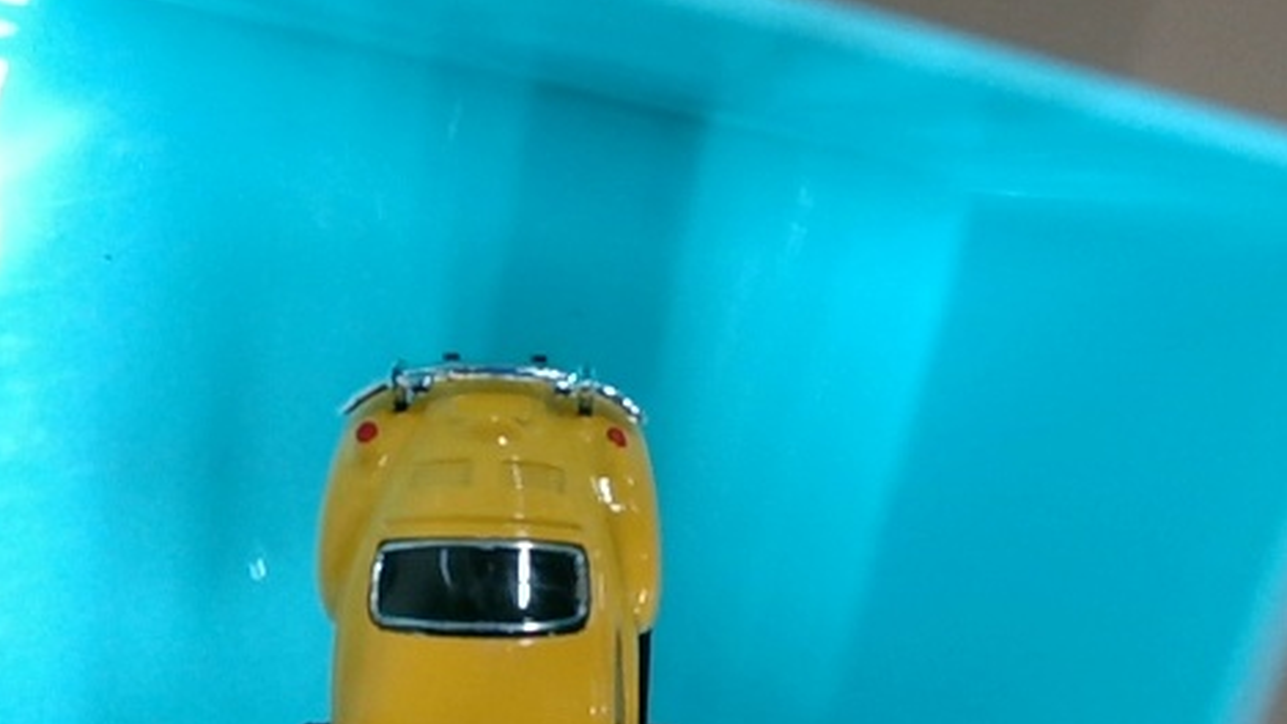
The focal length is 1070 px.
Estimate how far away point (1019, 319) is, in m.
0.229
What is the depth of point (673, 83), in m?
0.201
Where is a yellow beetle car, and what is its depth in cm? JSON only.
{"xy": [487, 525], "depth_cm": 13.1}
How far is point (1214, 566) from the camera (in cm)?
18.7
